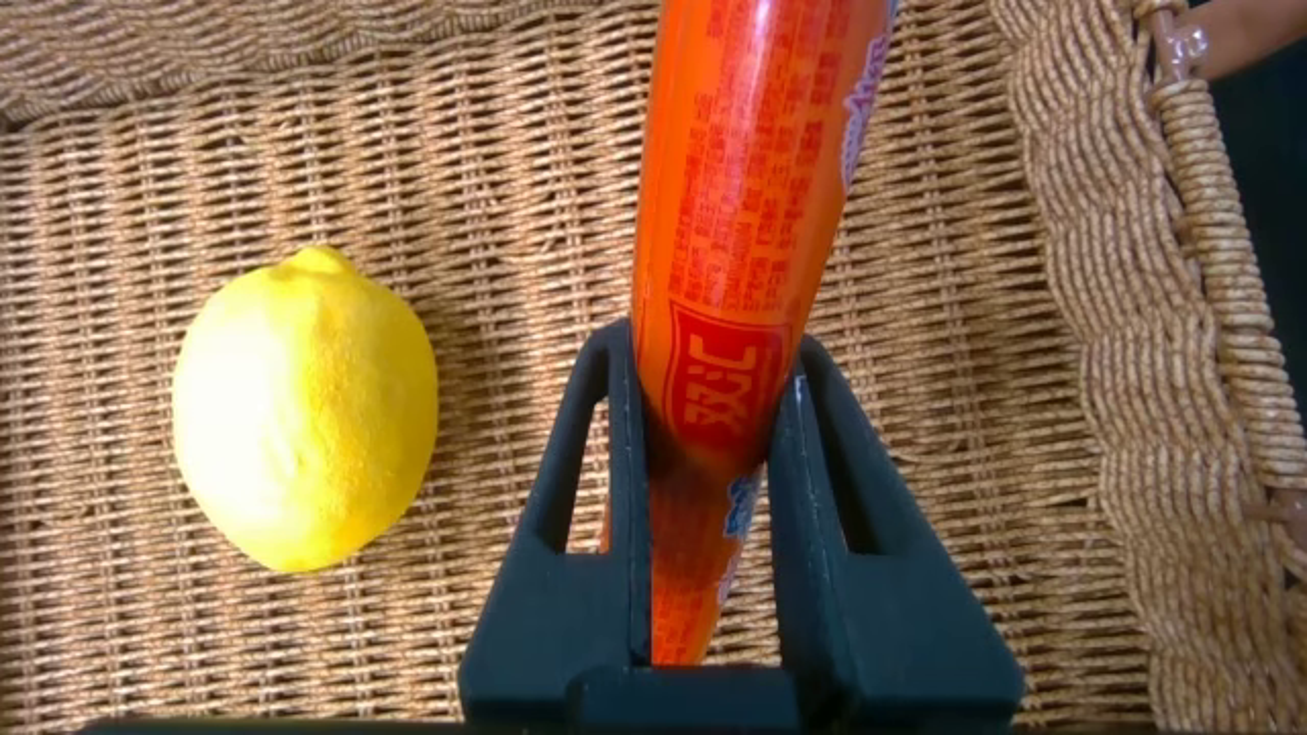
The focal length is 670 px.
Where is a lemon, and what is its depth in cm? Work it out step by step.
Position in the image: (307, 360)
Opposite edges: (224, 286), (385, 527)
Apparent size = √((385 - 224)² + (527 - 286)²) = 290 px
Physical size ≈ 7.6 cm
Distance from the camera = focal length × physical size / apparent size = 670 × 7.6 / 290 = 17.6 cm
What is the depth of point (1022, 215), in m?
0.205
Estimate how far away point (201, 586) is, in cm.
22.0
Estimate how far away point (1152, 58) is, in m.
0.160
